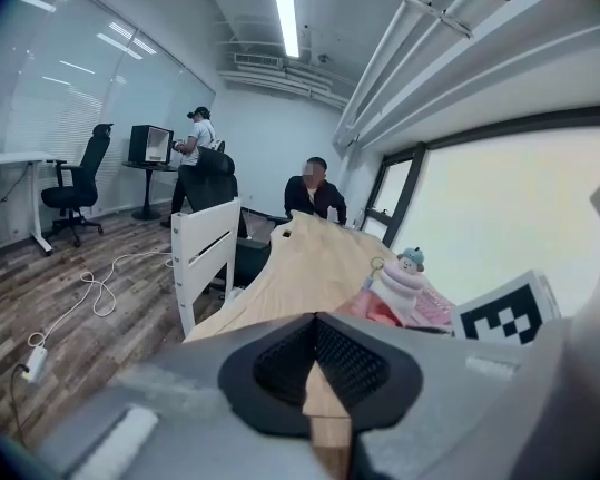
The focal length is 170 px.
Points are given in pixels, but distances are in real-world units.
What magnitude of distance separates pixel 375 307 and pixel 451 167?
147.6 cm

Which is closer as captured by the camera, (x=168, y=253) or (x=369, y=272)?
(x=369, y=272)

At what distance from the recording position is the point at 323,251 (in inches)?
27.22

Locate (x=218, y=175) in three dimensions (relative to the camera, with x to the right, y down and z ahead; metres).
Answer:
(-0.547, -0.424, 1.015)

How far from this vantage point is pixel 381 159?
211.9cm

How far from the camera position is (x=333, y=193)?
1.42 metres

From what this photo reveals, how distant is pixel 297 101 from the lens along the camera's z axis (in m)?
2.76

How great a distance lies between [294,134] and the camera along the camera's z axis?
2982 millimetres

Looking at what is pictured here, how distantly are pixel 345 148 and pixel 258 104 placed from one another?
2.04 metres

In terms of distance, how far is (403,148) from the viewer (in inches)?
61.76

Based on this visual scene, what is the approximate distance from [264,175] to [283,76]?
194.1cm

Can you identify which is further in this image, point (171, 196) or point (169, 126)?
point (171, 196)

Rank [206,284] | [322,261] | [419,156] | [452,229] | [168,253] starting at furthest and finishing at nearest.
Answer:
[168,253], [419,156], [452,229], [322,261], [206,284]

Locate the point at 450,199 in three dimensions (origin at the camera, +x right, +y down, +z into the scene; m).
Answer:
(1.118, -0.282, 0.962)

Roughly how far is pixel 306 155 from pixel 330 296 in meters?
3.27

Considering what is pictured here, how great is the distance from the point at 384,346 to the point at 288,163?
3511 mm

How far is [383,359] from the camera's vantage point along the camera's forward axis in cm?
6.0

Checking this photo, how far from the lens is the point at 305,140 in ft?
9.90

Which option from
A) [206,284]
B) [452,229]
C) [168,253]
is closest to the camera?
[206,284]

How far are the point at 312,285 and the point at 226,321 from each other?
0.767ft

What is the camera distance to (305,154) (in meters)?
3.11

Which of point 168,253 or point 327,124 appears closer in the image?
point 168,253

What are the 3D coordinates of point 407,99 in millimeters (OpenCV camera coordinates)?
(922, -1197, 995)
